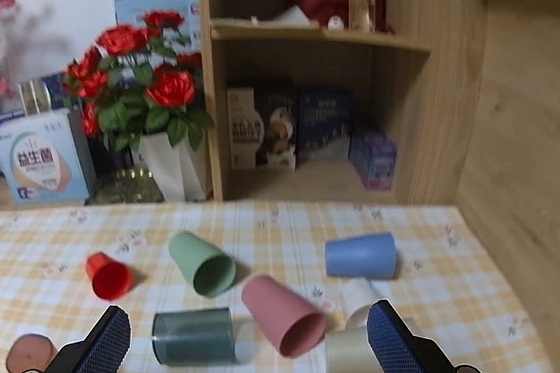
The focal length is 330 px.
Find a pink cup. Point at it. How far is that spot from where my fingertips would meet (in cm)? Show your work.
Where the fingertips would meet: pixel (248, 315), depth ≈ 12.9 cm
Pink cup: pixel (291, 323), depth ≈ 35.1 cm
Ahead = object depth - fingertip depth = 35.1 - 12.9 = 22.2 cm
Right of the fingertips ≈ 5.0 cm
Down from the fingertips ≈ 7.3 cm
Distance = √(ahead² + right² + down²) = √(22.2² + 5.0² + 7.3²) = 23.9 cm
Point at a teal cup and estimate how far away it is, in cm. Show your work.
Position in the image: (211, 270)
Opposite edges: (178, 233), (226, 289)
Size in the image = √((226 - 178)² + (289 - 233)²) = 74 px
True size ≈ 11.6 cm
Distance from the camera = focal length × true size / size in the image = 330 × 11.6 / 74 = 51.7 cm
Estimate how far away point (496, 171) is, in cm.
49.2
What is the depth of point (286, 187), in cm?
79.5
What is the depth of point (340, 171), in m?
0.863
